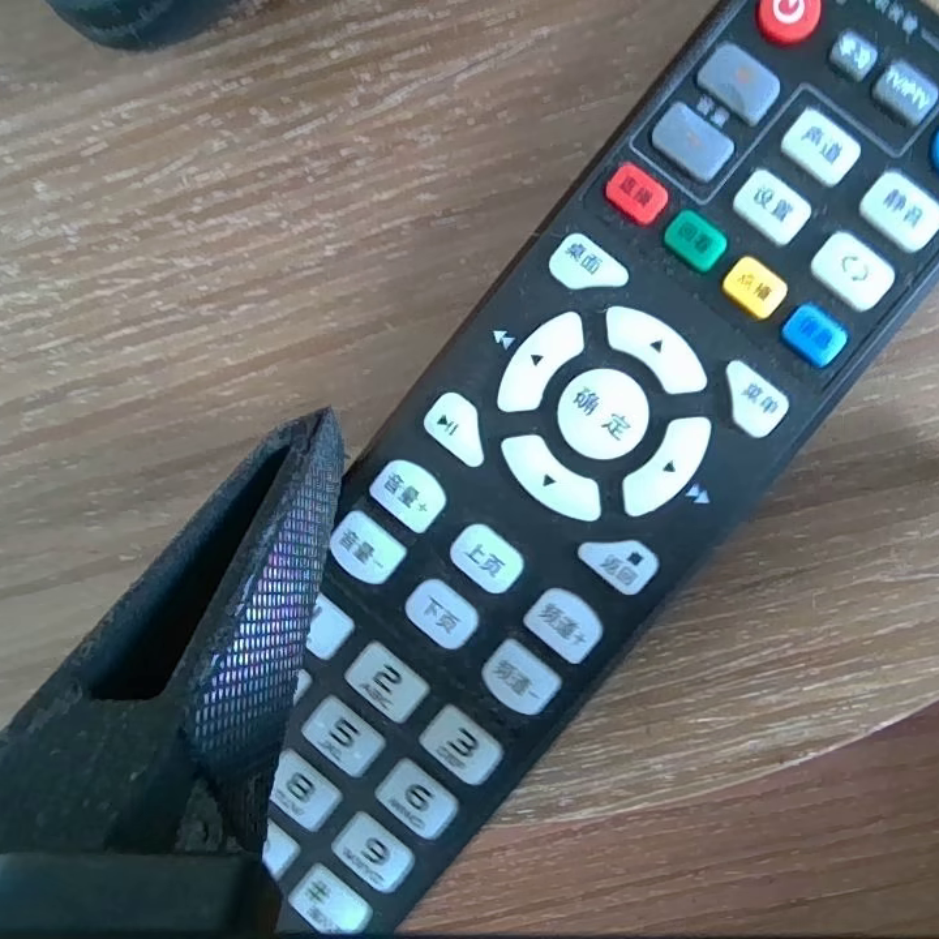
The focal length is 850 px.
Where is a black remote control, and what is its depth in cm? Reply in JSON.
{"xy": [775, 206], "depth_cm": 11.5}
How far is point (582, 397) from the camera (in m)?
0.115
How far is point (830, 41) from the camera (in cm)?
11.5
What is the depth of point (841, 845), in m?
0.249
